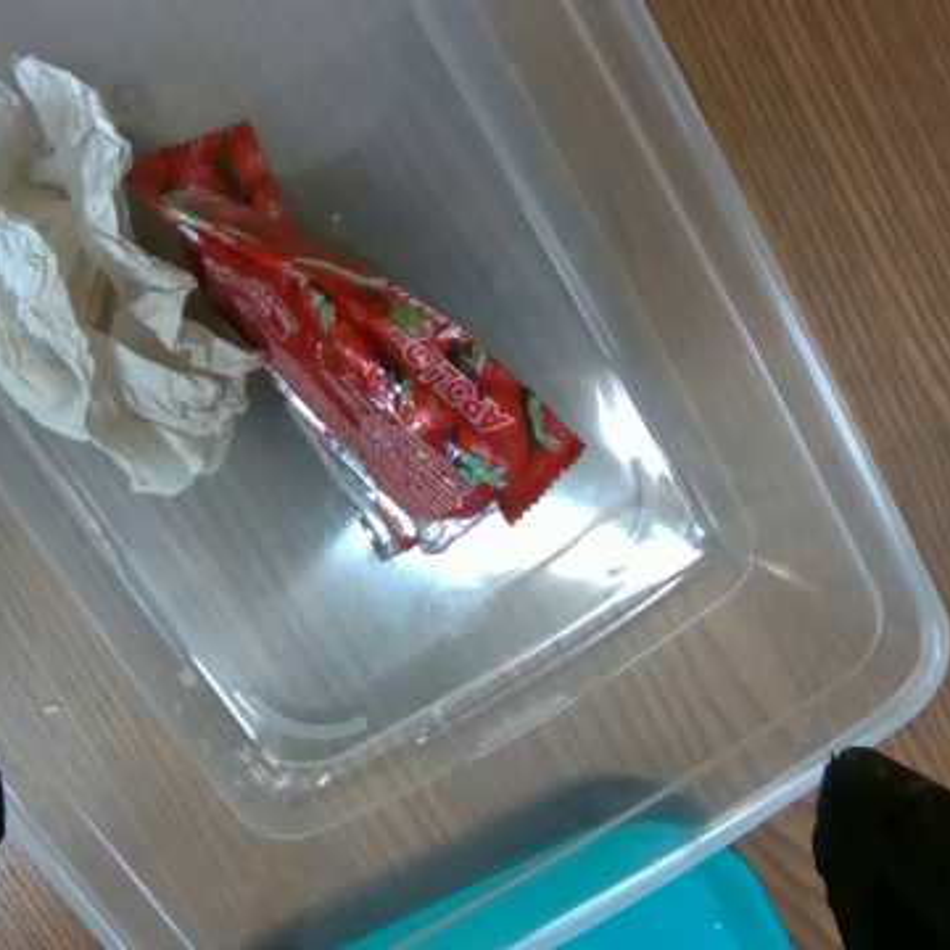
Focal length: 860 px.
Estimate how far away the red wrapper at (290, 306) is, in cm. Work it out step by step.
Actual span ≈ 13.1 cm
Endpoints: (142, 158), (493, 509)
Apparent span = √((493 - 142)² + (509 - 158)²) = 496 px
Depth = focal length · actual span / apparent span = 860 · 13.1 / 496 = 22.7 cm
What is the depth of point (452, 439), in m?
0.22
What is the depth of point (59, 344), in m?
0.21
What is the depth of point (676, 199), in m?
0.26
